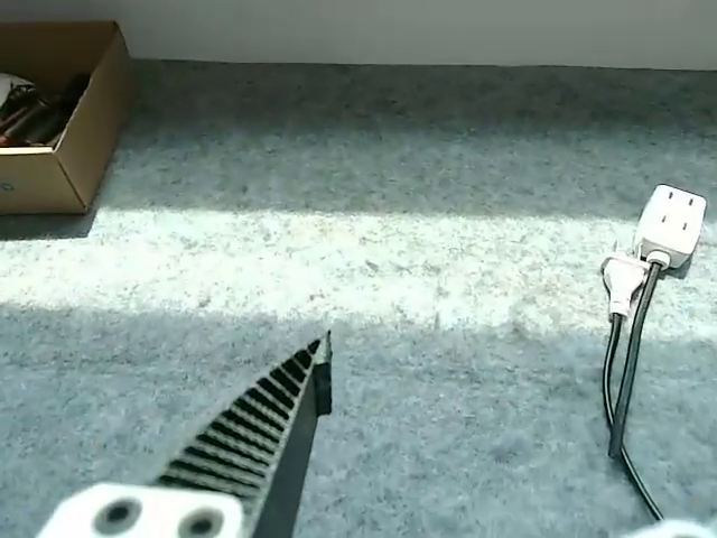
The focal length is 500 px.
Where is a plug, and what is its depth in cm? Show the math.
Pixel: (623, 271)
Edge pixels: (608, 305), (630, 256)
Span in pixels = √((630 − 608)² + (305 − 256)²) = 54 px
True span ≈ 3.2 cm
Distance = focal length × true span ÷ span in pixels = 500 × 3.2 ÷ 54 = 29.6 cm
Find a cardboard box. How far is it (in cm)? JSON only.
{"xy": [43, 179], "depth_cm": 29.8}
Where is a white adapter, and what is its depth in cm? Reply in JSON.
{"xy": [668, 232], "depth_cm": 29.6}
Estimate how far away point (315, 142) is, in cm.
36.8
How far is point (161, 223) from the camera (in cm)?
31.8
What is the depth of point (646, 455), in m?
0.234
